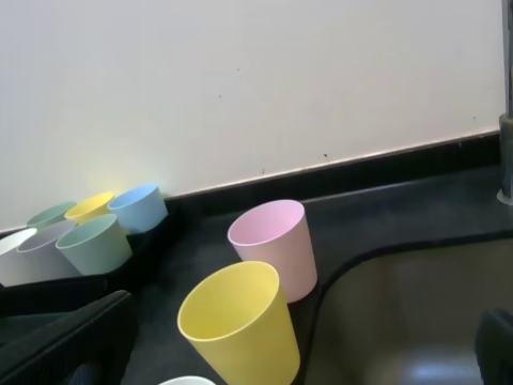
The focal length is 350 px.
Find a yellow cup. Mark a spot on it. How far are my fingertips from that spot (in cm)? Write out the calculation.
Where the fingertips would meet: at (307, 320), depth ~ 9.7 cm
Yellow cup: at (245, 330), depth ~ 22.1 cm
Forward = object depth - fingertip depth = 22.1 - 9.7 = 12.4 cm
Right of the fingertips ~ -3.9 cm
Down from the fingertips ~ 5.1 cm
Total distance = sqrt(forward**2 + right**2 + down**2) = sqrt(12.4**2 + (-3.9)**2 + 5.1**2) = 14.0 cm
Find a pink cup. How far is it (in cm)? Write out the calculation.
Position in the image: (280, 247)
Edge pixels: (243, 260), (311, 245)
Size in the image = sqrt((311 - 243)**2 + (260 - 245)**2) = 70 px
Physical size ~ 6.6 cm
Depth = focal length * physical size / size in the image = 350 * 6.6 / 70 = 33.0 cm
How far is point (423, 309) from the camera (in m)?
0.318
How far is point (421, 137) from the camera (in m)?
0.472
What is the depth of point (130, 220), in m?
0.498
